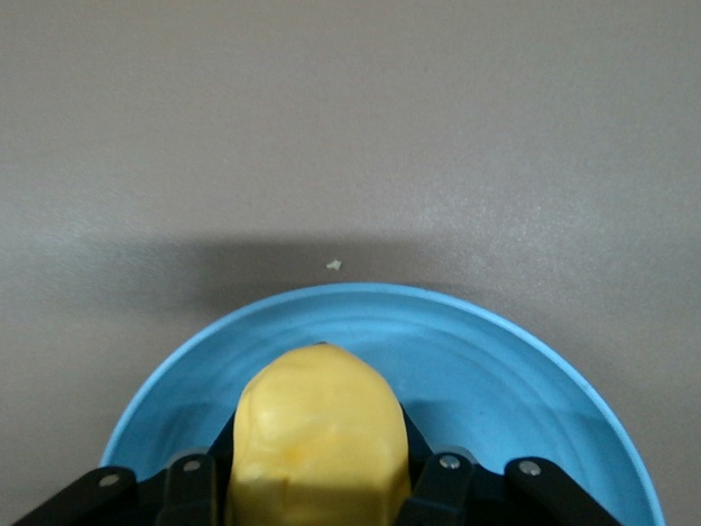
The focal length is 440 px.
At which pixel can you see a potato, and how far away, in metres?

column 319, row 437, 0.117 meters

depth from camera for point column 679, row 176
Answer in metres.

0.157 meters

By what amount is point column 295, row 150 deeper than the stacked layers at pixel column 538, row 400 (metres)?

I'd need a view that shows the stacked layers, and this one doesn't.

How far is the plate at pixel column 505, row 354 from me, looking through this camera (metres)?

0.154 meters

